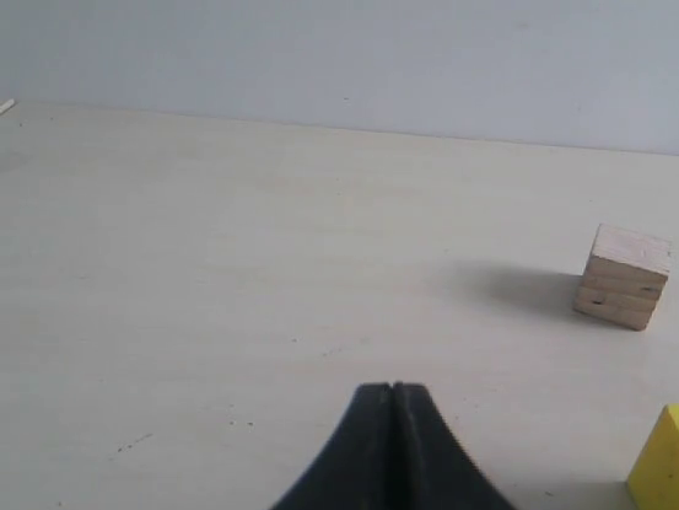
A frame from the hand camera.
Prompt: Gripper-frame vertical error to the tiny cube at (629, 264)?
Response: Down by 0.068 m.

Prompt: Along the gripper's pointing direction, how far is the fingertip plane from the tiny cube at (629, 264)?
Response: 0.277 m.

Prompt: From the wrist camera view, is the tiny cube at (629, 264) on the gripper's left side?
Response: No.

